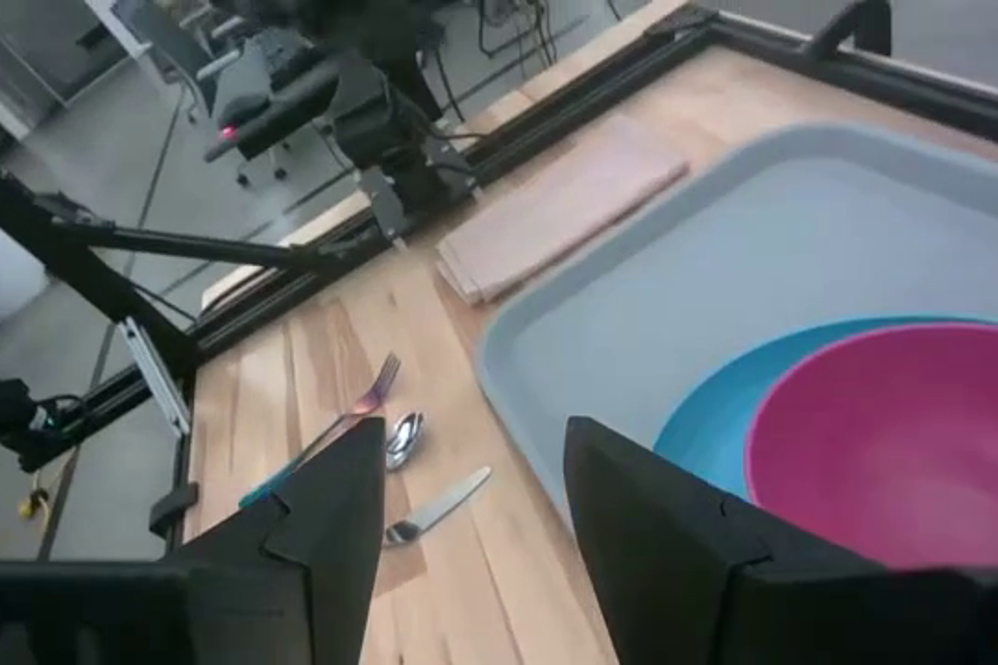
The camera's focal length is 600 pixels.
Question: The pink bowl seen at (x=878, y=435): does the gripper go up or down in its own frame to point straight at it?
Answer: down

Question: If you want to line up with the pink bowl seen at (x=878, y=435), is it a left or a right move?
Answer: right

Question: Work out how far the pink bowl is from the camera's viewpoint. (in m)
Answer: 0.305m

